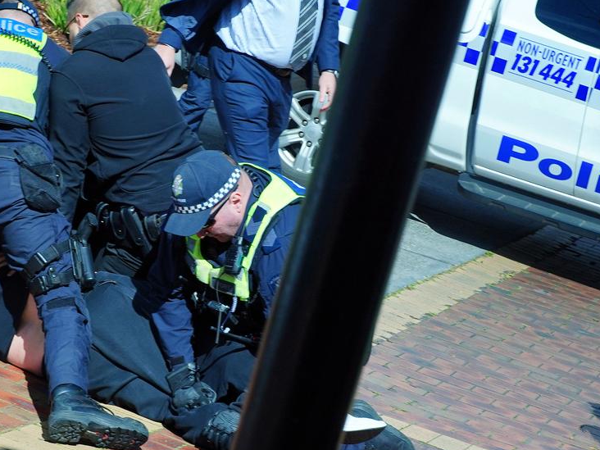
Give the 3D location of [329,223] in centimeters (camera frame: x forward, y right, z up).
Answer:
(156, 4, 0)

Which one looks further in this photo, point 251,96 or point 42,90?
point 251,96

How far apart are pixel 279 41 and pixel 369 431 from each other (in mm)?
4374

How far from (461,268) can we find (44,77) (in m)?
3.88

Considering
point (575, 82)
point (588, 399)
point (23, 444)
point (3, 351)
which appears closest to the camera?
point (23, 444)

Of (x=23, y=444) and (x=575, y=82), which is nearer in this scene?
(x=23, y=444)

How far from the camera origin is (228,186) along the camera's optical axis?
13.8 feet

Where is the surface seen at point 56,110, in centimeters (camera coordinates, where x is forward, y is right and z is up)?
(500, -108, 51)

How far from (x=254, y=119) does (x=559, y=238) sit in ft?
13.7

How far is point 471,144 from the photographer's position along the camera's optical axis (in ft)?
26.8

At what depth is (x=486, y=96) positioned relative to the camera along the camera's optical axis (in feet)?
26.3

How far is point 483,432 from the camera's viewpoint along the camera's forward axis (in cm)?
526

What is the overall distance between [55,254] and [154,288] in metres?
0.43

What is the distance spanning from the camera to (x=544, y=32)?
7906 millimetres

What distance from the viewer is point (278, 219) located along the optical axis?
14.3ft

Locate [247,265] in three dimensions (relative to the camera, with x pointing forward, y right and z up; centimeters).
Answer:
(427, -19, -15)

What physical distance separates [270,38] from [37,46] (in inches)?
71.9

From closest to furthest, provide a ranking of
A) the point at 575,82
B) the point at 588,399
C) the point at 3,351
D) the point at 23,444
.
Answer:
the point at 23,444, the point at 3,351, the point at 588,399, the point at 575,82

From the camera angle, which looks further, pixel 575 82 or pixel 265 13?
pixel 575 82

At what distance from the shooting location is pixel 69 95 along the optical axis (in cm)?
499

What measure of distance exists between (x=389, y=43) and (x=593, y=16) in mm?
6778

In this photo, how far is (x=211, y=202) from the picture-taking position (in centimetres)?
417

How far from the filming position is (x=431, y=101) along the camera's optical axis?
61.2 inches
